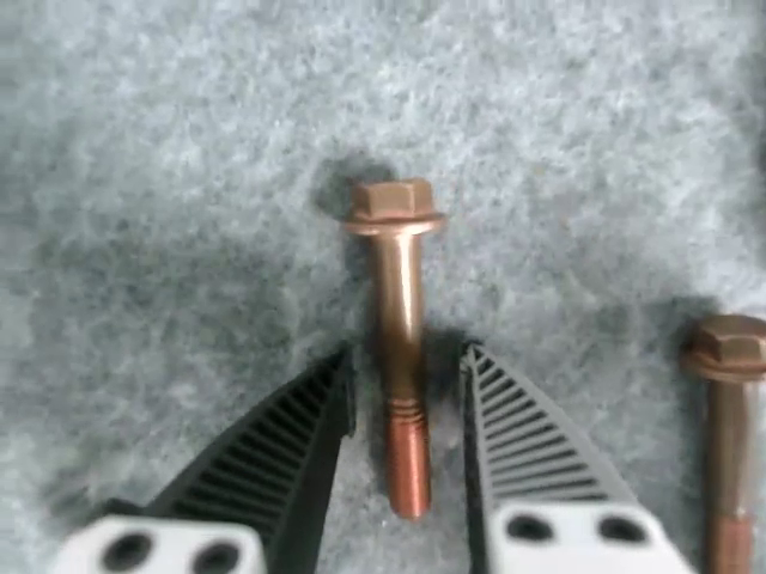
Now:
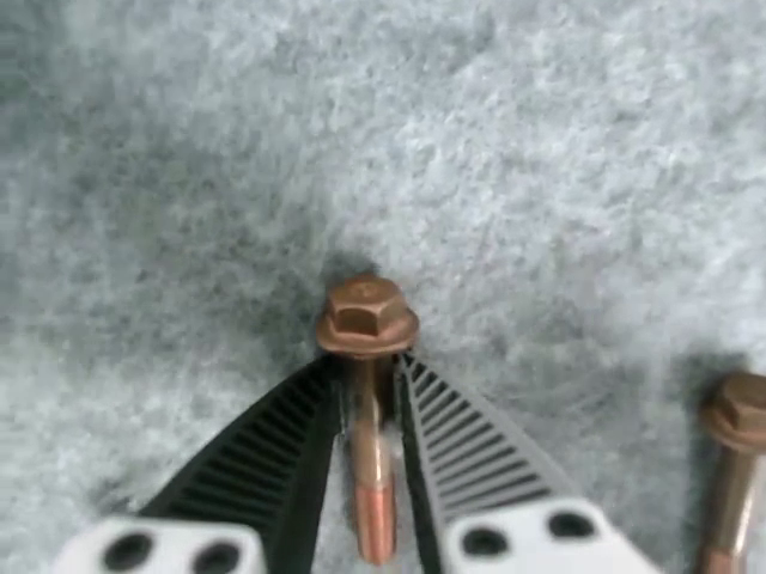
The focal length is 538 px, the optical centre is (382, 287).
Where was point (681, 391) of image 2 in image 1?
[660, 337]
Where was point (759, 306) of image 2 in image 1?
[720, 244]
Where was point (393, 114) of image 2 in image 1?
[369, 60]
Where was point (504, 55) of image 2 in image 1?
[464, 8]
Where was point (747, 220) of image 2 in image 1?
[695, 159]
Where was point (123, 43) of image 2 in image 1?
out of view
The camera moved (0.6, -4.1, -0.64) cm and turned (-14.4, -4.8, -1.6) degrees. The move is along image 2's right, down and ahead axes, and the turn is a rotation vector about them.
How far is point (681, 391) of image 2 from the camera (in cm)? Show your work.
Match in image 1: (660, 337)
Lens distortion: small
Corrected for the turn = (660, 337) rotated by (14.4, 4.8, 1.6) degrees = (722, 209)
Shift in y = 209 − 391 = -182 px
Pixels from centre = 209 − 287 = -78 px
Depth = (focal length × move down − pixels from centre × move ahead) ÷ shift = (538 × (-4.1) − (-78) × (-0.64)) ÷ (-182) = (-2205.8 − 49.92) ÷ (-182) = -2255.72 ÷ (-182) = 12.4 cm
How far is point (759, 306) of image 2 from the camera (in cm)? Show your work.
Match in image 1: (720, 244)
Lens distortion: small
Corrected for the turn = (720, 244) rotated by (14.4, 4.8, 1.6) degrees = (811, 106)
Shift in y = 106 − 306 = -200 px
Pixels from centre = 106 − 287 = -181 px
Depth = (focal length × move down − pixels from centre × move ahead) ÷ shift = (538 × (-4.1) − (-181) × (-0.64)) ÷ (-200) = (-2205.8 − 115.84) ÷ (-200) = -2321.64 ÷ (-200) = 11.6 cm
